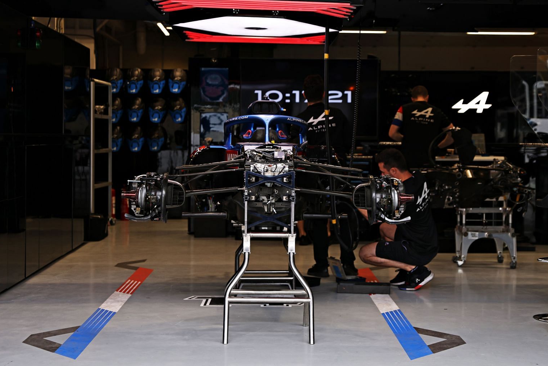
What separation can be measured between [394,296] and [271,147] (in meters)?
1.83

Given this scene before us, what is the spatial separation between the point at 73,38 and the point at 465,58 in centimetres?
869

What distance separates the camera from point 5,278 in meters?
5.52

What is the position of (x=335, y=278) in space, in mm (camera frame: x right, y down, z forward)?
(560, 868, 6171)

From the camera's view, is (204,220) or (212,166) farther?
(204,220)

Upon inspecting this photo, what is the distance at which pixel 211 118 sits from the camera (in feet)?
31.1

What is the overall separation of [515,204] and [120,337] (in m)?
4.50

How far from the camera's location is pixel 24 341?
4210mm

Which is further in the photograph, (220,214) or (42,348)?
(220,214)

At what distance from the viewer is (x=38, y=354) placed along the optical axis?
393 cm

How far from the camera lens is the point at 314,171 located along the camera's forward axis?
180 inches

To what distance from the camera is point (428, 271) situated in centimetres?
569

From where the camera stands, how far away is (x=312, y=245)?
8314mm

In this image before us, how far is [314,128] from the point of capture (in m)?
6.37

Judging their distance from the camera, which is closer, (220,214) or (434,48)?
(220,214)

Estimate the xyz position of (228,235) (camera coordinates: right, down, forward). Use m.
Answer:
(-0.60, 0.70, 8.99)

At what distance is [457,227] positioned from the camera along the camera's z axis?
6.91 meters

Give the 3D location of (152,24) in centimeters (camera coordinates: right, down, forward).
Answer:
(-262, -341, 1462)

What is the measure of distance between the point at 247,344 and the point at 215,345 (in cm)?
19

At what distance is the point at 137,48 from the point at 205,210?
34.2 feet

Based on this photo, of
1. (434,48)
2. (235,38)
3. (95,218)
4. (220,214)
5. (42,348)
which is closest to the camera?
(42,348)

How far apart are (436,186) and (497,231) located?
2.57 ft

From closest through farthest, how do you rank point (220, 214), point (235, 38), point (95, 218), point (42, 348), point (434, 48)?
point (42, 348)
point (220, 214)
point (235, 38)
point (95, 218)
point (434, 48)
